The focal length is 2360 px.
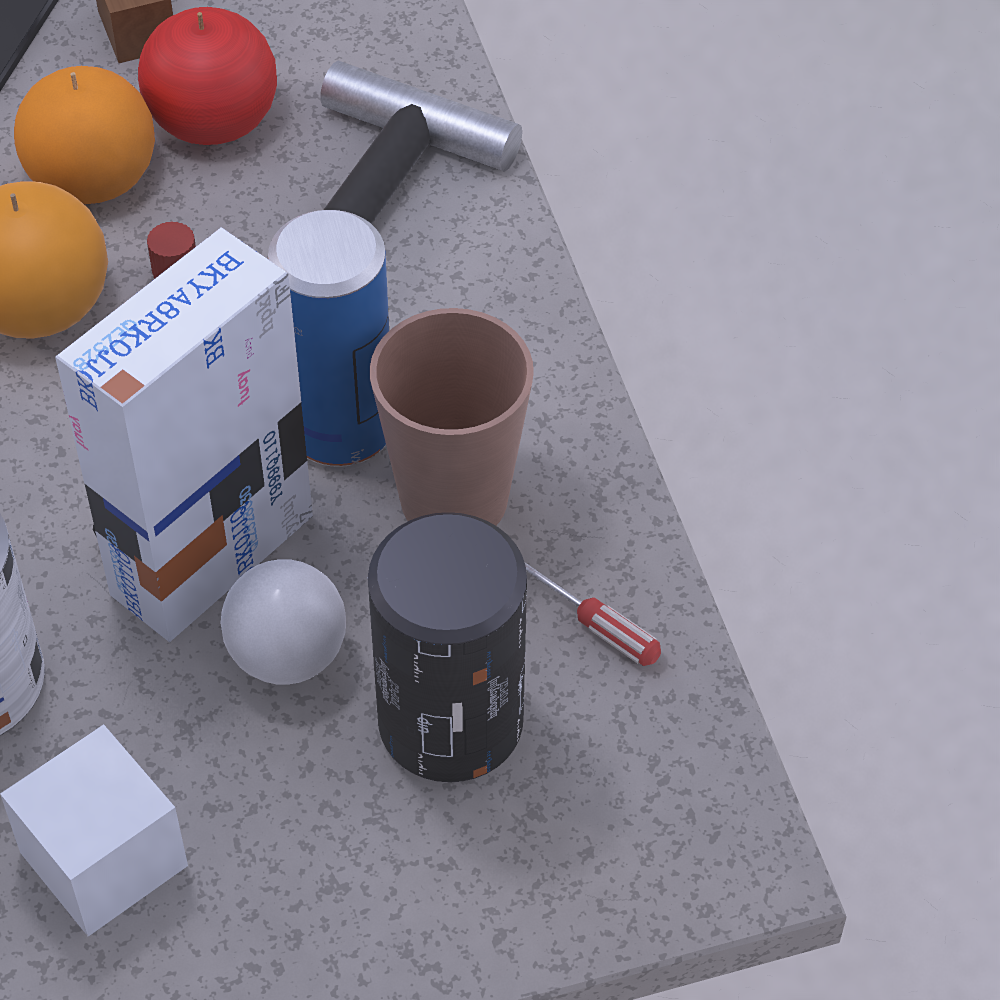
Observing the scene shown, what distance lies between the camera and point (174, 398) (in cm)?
98.4

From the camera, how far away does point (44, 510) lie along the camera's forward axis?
1.144 meters

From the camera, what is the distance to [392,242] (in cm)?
124.8

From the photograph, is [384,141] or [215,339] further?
[384,141]

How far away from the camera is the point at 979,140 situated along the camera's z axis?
2343mm

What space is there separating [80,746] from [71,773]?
0.013 metres

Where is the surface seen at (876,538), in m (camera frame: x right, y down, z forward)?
(0.328, 0.034, 2.056)

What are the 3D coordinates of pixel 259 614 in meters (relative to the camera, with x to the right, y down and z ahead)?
(-0.107, 0.051, 1.045)

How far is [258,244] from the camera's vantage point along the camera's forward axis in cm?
124.7

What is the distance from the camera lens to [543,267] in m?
1.238

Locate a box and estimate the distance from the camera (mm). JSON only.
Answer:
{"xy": [191, 431], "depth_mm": 1009}

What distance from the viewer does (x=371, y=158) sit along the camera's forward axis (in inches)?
49.19

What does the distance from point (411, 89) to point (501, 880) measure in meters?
0.466

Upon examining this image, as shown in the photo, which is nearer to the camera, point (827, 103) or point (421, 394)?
point (421, 394)

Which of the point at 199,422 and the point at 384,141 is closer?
the point at 199,422

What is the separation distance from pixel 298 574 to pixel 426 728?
0.316 ft

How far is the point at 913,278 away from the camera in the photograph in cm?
223.5

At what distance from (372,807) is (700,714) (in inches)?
6.14

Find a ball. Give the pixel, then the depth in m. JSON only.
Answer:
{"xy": [283, 621], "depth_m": 1.044}
